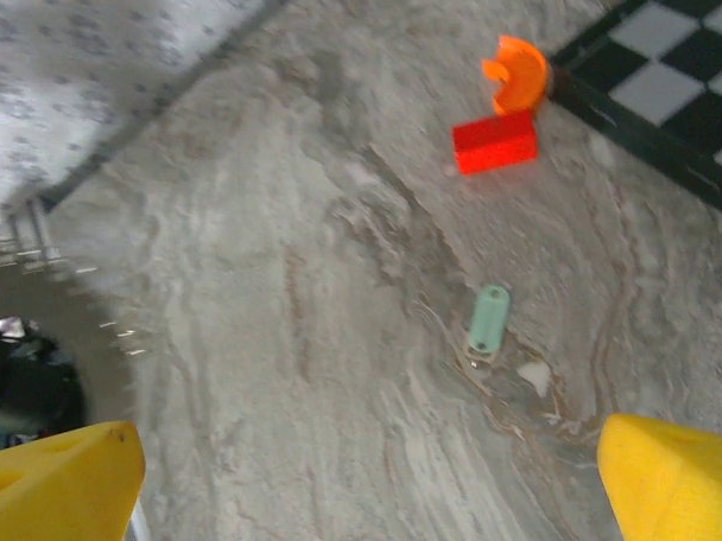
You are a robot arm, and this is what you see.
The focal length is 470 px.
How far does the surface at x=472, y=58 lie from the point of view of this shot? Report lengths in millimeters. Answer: 427
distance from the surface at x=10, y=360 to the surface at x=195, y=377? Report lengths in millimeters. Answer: 140
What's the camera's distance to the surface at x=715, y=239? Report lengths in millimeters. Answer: 289
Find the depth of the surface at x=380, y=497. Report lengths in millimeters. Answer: 299
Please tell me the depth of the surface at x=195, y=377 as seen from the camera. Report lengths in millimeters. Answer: 392
